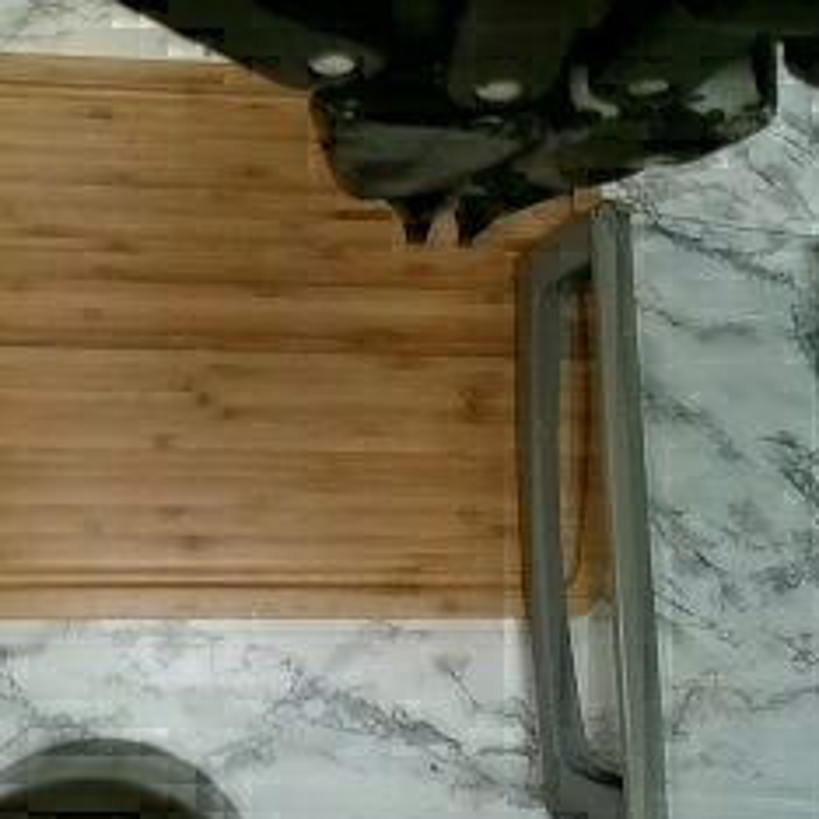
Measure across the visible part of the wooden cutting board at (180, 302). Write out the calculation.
Physical size: about 29.3 cm
Opposite edges: (168, 614), (190, 65)
Size in the image = sqrt((190 - 168)^2 + (614 - 65)^2) = 549 px
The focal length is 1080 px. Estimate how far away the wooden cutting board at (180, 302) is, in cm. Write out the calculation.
Depth = focal length * physical size / size in the image = 1080 * 29.3 / 549 = 57.6 cm
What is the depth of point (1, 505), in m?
0.536
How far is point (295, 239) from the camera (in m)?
0.572
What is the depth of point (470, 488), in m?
0.554
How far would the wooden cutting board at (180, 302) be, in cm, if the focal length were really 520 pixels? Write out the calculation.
Depth = focal length * physical size / size in the image = 520 * 29.3 / 549 = 27.8 cm
